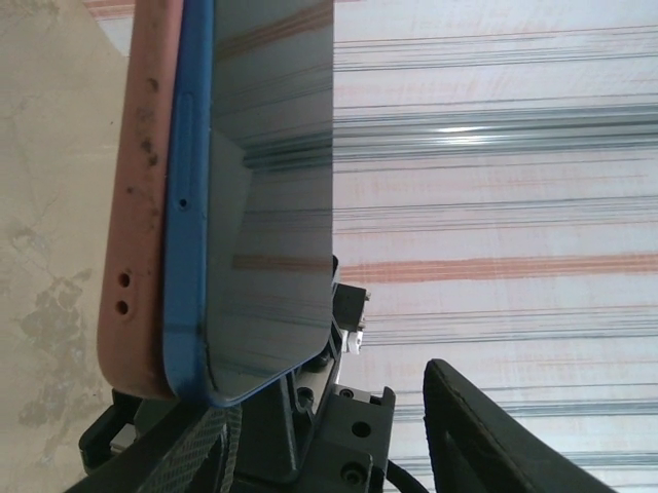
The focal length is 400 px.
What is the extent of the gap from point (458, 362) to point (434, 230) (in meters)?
0.224

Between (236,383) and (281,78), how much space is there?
63 mm

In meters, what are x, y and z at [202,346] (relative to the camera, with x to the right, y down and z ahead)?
(-0.020, 0.016, 0.064)

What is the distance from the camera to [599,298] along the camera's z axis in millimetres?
661

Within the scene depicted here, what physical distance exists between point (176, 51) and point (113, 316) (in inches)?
1.77

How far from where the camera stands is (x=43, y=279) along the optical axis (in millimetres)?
398

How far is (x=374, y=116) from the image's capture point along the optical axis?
2.336ft

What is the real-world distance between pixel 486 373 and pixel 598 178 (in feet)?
1.363

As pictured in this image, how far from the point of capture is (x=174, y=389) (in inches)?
2.58

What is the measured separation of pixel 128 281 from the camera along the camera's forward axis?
0.217ft

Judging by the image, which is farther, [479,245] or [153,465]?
[479,245]

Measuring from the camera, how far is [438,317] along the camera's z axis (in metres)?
0.662

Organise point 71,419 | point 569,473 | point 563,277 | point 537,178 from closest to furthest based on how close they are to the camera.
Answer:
point 569,473
point 71,419
point 563,277
point 537,178

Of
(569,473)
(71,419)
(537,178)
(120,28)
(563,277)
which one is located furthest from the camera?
(537,178)

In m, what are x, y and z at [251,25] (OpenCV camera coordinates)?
(-0.014, -0.042, 0.076)

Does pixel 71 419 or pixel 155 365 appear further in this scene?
pixel 71 419

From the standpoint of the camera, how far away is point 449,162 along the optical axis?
74.1 cm

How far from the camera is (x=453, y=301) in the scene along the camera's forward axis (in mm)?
669

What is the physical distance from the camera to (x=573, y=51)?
577mm

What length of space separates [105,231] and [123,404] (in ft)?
1.402

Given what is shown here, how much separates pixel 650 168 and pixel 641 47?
0.251m

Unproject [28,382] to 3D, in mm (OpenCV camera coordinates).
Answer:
(-280, 131, 374)

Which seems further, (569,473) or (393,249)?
(393,249)
